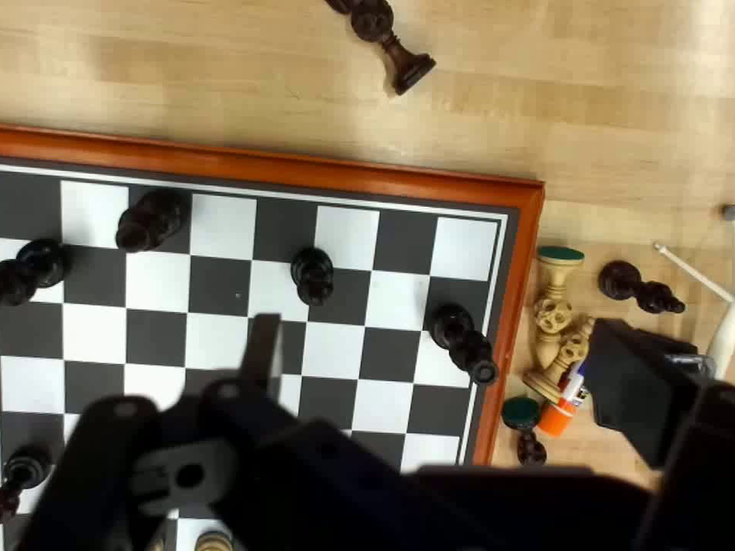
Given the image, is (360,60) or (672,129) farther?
(672,129)

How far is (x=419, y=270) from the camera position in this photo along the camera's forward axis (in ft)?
1.237

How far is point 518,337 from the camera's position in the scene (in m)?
0.415

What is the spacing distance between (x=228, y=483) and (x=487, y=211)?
0.980 ft

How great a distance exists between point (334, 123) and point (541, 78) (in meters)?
0.138

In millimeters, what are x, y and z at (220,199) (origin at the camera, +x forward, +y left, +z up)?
(347, 92, 48)

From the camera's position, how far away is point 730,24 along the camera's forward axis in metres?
0.381

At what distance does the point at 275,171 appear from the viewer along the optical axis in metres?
0.352

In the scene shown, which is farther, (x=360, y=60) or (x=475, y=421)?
(x=475, y=421)

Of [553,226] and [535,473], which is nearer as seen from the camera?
[535,473]

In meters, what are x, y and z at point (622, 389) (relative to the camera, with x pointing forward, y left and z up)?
(0.146, -0.064, -0.029)

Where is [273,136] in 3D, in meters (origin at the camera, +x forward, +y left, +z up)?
(0.358, 0.060, 0.089)

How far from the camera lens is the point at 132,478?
90 mm

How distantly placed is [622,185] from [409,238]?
15.5cm

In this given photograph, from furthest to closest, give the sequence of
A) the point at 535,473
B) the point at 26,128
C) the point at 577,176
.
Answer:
the point at 577,176 > the point at 26,128 > the point at 535,473

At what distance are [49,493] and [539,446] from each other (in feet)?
1.314

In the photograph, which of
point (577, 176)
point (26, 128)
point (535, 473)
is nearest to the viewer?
point (535, 473)

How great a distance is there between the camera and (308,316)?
37.3 cm

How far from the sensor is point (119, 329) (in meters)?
0.355

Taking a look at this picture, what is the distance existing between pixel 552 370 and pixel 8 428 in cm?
37.5

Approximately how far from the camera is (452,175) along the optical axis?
0.369m

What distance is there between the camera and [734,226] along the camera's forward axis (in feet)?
1.364
